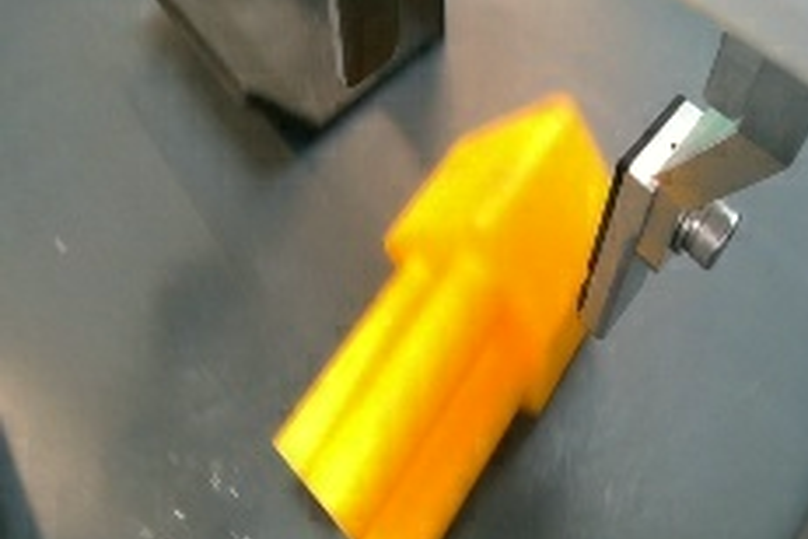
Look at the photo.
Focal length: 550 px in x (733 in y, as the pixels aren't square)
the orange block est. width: 5.5 centimeters
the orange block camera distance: 14.1 centimeters
